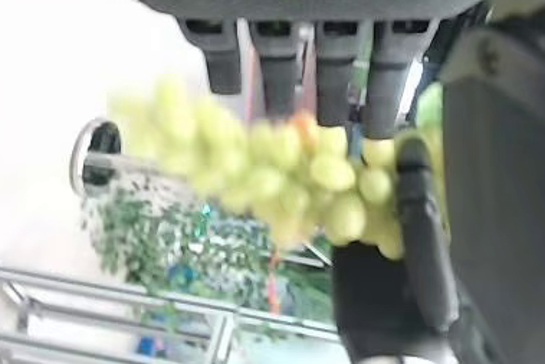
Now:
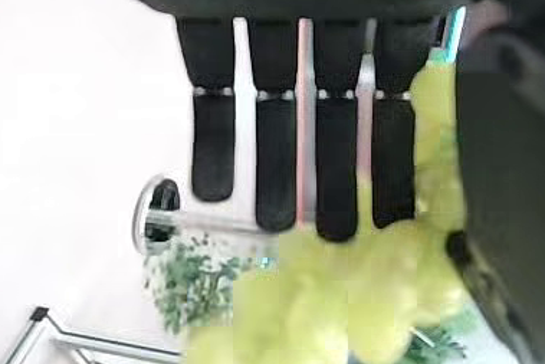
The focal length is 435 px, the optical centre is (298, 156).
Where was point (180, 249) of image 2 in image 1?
[120, 193]
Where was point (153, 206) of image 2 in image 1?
[91, 149]
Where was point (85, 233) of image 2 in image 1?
[18, 170]
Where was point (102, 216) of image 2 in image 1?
[37, 154]
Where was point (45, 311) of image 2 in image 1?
out of view
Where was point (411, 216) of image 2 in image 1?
moved
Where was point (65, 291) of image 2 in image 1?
out of view
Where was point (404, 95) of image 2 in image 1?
moved
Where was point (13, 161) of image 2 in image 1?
out of view
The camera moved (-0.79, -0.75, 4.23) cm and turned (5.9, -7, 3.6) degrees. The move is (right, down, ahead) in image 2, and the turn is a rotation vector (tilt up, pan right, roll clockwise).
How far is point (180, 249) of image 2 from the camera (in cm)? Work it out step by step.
Match in image 1: (120, 193)
Lens distortion: small
Corrected for the turn = (120, 193) rotated by (-5.9, 7, -3.6) degrees = (181, 246)
Shift in y = 246 − 249 = -3 px, too small to triangulate
Estimated depth ≈ 170.6 cm
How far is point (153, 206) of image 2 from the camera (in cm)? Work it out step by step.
Match in image 1: (91, 149)
Lens distortion: small
Corrected for the turn = (91, 149) rotated by (-5.9, 7, -3.6) degrees = (153, 204)
Shift in y = 204 − 206 = -2 px, too small to triangulate
Estimated depth ≈ 147.3 cm
